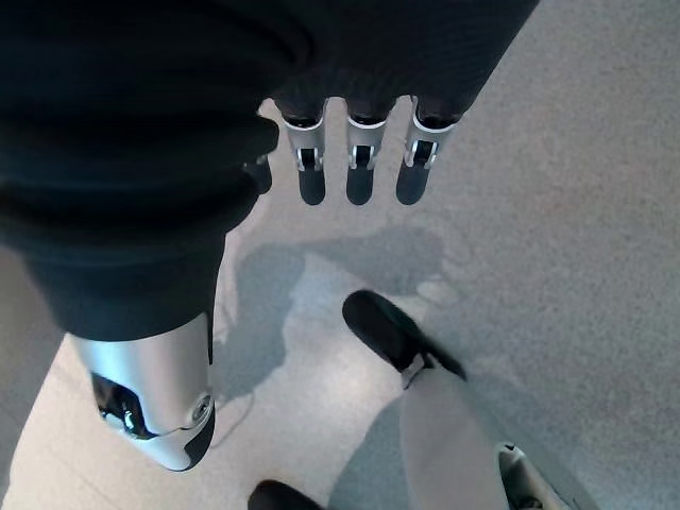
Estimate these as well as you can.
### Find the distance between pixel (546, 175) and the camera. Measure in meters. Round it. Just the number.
0.44

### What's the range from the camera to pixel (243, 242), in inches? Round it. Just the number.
21

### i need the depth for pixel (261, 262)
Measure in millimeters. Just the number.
530

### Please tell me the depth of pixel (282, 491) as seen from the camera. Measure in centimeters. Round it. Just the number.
51

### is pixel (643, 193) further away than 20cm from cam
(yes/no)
Yes.

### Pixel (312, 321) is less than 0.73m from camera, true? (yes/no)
Yes.

